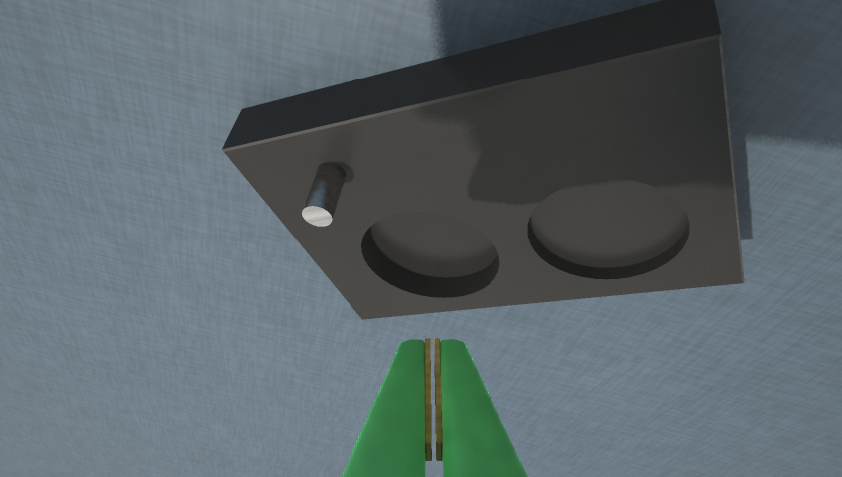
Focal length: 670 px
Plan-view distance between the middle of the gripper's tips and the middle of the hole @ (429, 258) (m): 0.03
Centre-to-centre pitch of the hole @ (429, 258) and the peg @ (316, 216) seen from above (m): 0.04
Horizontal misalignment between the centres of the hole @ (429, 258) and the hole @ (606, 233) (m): 0.05
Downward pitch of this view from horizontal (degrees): 38
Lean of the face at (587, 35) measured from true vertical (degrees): 0
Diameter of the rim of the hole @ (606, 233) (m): 0.04
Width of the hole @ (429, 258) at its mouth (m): 0.04
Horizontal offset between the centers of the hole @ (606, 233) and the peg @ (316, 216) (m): 0.07
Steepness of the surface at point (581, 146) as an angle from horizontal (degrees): 0
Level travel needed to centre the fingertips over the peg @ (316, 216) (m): 0.03
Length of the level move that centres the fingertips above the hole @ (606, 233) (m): 0.04
